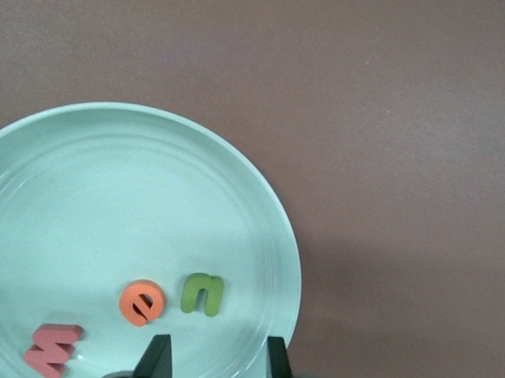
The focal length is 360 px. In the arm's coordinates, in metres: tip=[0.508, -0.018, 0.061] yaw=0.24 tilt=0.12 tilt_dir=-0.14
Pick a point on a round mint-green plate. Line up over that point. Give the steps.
Round mint-green plate: pixel (86, 200)
Where the gripper would land: (214, 309)
Offset right in the picture ≈ -0.070 m
Offset up in the picture ≈ 0.068 m
Picture right, in the arm's axes = (cos(yaw), sin(yaw)) = (cos(0.24), sin(0.24)) = (0.971, 0.238)
Picture up, in the arm's axes = (-sin(yaw), cos(yaw)) = (-0.238, 0.971)
Move = offset right · picture right + offset up · picture up = -0.070 · (0.971, 0.238) + 0.068 · (-0.238, 0.971) = (-0.084, 0.049) m
Target = tip + move = (0.508, -0.018) + (-0.084, 0.049) = (0.424, 0.031) m
Length of the move = √((-0.084)² + 0.049²) = 0.097 m
Lined up already (within 0.02 m)? 0.097 ≥ 0.02, so no
